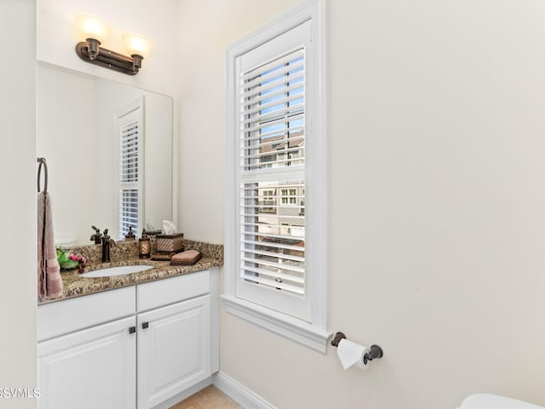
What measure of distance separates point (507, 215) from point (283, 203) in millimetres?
993

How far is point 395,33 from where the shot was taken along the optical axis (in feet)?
4.20

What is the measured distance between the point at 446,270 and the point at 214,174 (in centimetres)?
153

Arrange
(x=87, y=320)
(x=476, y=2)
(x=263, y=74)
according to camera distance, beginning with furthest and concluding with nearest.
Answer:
(x=263, y=74) > (x=87, y=320) > (x=476, y=2)

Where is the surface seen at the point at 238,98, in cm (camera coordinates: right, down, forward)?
(-22, -69, 193)

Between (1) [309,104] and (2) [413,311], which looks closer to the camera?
(2) [413,311]

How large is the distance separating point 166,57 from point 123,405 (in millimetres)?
2416

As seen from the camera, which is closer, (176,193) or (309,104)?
(309,104)

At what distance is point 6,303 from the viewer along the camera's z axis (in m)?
0.75

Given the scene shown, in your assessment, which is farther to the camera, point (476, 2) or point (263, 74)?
point (263, 74)

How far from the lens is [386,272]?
1314 millimetres

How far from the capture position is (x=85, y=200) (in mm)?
1999

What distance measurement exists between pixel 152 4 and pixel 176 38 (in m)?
0.28

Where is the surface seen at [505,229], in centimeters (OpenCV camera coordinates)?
(80, 9, 104)

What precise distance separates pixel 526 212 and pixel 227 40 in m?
1.92

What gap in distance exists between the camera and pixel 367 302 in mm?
1376

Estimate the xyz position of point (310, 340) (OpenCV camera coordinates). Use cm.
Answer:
(20, 71, 155)

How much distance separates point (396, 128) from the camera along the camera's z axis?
1281 millimetres

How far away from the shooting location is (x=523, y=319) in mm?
1015

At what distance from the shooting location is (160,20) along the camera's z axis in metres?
2.35

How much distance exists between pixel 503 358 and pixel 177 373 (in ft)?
5.53

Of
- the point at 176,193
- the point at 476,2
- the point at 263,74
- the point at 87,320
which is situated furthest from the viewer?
the point at 176,193

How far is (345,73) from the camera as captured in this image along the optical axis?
1437 millimetres
